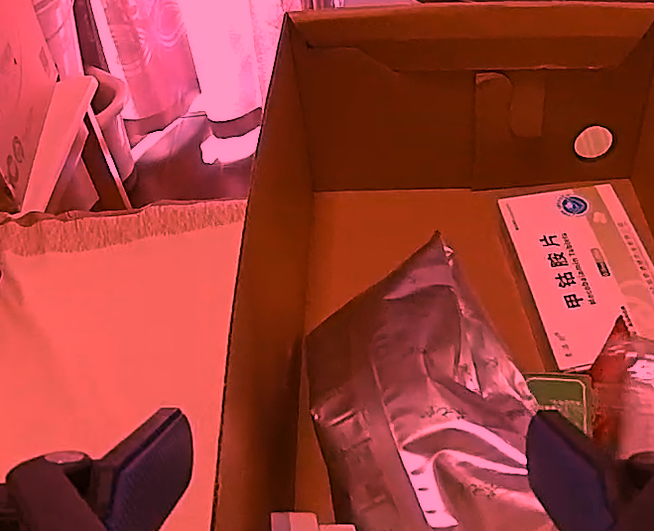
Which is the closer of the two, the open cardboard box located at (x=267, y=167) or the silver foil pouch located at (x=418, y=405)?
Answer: the silver foil pouch
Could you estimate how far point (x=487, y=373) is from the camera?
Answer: That's 28.2 centimetres.
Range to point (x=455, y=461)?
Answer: About 24.2 centimetres from the camera.
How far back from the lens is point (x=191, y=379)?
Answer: That's 72.0 centimetres.
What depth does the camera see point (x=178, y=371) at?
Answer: I'd estimate 73.0 centimetres.
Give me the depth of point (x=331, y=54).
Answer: It's about 38.5 centimetres away.
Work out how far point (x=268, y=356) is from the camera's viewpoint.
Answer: It's 28.2 centimetres away.
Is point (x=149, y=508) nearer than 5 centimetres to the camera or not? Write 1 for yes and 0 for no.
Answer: 0
